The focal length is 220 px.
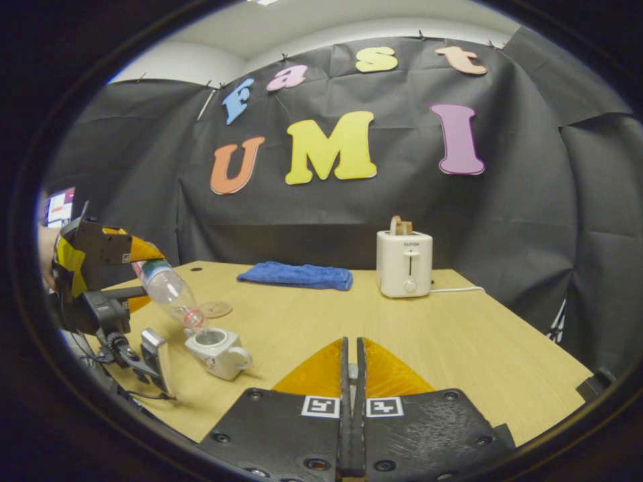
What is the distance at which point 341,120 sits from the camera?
2.307 ft

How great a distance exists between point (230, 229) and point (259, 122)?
610mm

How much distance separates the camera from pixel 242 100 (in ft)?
3.036

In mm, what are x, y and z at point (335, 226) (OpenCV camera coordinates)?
(50, -57, 747)

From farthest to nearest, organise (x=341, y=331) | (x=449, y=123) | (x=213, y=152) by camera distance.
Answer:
(x=213, y=152) → (x=449, y=123) → (x=341, y=331)

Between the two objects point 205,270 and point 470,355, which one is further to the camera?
point 205,270

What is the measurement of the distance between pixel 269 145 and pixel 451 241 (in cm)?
86.5

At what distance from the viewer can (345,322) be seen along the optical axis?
0.378 meters

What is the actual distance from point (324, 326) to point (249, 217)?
66.1cm

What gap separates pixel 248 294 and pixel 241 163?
2.302 ft

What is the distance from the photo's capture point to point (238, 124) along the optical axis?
36.62 inches

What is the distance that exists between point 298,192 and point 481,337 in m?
0.764

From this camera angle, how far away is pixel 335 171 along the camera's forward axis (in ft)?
2.421

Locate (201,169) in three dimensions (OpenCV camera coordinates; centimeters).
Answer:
(-68.2, -44.5, 97.9)

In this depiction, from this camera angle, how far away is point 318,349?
11.34 inches

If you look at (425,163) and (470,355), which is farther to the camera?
(425,163)

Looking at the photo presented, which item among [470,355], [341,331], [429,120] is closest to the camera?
[470,355]

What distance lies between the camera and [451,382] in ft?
0.532

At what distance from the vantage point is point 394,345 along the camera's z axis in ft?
0.905

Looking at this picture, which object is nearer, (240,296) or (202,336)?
(202,336)

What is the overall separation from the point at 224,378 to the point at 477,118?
0.965 metres

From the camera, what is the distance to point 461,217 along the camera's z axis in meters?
0.578

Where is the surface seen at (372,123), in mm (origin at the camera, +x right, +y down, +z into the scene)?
(165, -493, 656)
